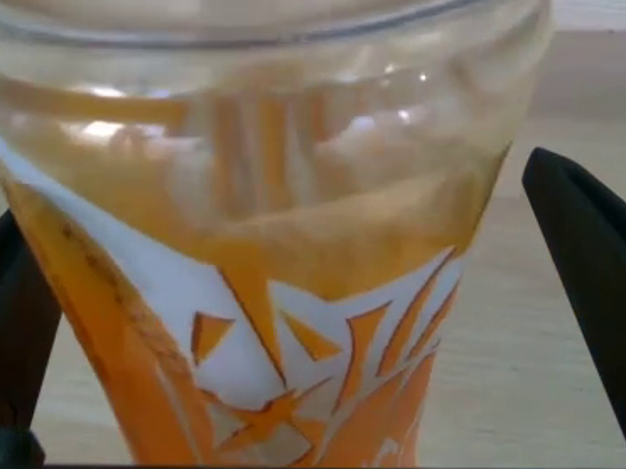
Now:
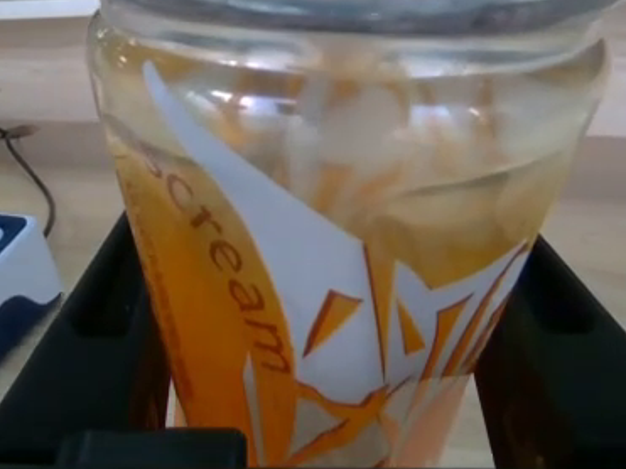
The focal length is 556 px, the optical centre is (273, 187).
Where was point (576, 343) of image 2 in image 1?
on the gripper
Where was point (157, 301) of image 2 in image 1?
on the gripper
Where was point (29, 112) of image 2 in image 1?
out of view
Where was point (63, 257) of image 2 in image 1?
out of view
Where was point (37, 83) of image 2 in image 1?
out of view
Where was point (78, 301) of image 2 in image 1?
on the gripper
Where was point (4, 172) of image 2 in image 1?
out of view
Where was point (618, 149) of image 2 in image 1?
out of view
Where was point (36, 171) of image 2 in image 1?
out of view
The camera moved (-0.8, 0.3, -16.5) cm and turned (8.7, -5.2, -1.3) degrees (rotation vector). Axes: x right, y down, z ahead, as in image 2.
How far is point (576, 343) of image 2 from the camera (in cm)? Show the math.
Match in image 1: it moves with the camera, so can't triangulate
Depth ≈ 7.8 cm
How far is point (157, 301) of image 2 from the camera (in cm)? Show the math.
Match in image 1: it moves with the camera, so can't triangulate
Depth ≈ 8.1 cm
